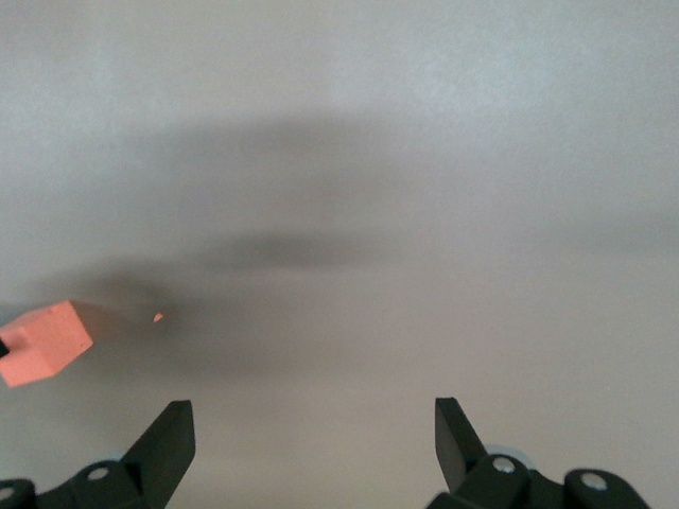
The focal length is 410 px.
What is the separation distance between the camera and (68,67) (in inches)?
14.93

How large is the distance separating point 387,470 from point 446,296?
24.9 cm

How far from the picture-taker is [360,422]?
489 mm

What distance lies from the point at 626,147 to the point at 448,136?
6.11 inches

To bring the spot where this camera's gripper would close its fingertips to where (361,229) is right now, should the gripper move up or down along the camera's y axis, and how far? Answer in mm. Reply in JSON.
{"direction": "up", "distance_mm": 86}

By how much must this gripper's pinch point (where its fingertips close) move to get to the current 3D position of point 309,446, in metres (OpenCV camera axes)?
(-0.030, 0.179, 0.346)

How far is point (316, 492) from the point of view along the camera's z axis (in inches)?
21.13

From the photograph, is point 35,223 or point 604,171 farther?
point 35,223

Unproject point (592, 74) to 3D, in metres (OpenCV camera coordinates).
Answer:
(0.209, -0.152, 0.340)

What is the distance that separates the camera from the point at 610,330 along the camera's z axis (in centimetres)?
41.8

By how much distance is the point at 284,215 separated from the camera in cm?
40.9

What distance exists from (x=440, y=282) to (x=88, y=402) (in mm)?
466

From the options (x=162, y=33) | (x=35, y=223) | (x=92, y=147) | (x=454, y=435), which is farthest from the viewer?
(x=35, y=223)

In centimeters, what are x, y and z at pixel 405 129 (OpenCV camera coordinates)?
(5.7, -11.4, 37.0)

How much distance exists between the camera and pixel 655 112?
0.345 m

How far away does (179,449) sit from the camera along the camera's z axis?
13.7 centimetres

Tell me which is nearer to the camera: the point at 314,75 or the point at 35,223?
the point at 314,75

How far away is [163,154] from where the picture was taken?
399 mm

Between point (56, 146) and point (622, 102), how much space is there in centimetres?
52.7

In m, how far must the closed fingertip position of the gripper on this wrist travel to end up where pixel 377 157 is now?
0.267

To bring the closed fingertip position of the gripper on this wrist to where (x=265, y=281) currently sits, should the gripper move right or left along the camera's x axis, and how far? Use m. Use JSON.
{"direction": "left", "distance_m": 0.070}

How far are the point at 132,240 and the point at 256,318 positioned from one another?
0.156 metres

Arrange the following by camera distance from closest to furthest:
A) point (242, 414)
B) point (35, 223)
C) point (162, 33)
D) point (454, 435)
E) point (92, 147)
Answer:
point (454, 435) → point (162, 33) → point (92, 147) → point (35, 223) → point (242, 414)

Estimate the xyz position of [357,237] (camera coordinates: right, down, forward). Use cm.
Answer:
(1.5, -1.9, 40.9)

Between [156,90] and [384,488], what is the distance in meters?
0.525

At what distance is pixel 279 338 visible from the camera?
459 millimetres

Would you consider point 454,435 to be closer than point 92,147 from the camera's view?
Yes
